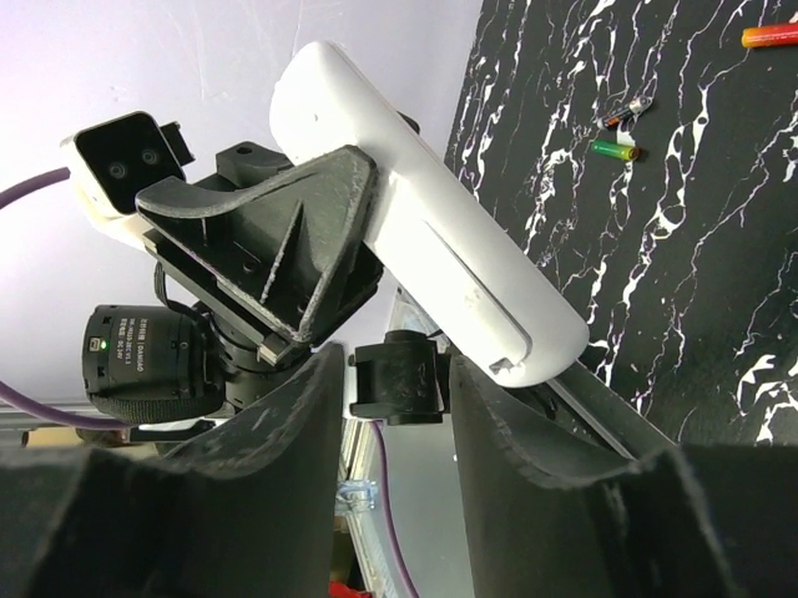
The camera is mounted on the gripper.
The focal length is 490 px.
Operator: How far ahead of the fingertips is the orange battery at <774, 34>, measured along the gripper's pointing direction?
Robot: The remaining forward travel before the fingers are even with the orange battery at <774, 34> is 21.1 cm.
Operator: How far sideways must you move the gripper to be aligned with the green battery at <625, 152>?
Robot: To be in line with the green battery at <625, 152>, the fingertips should slide 17.2 cm right.
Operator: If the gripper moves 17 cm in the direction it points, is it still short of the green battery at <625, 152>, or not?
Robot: Yes.
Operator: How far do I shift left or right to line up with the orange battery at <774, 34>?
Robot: The lateral offset of the orange battery at <774, 34> from the gripper fingertips is 21.2 cm right.
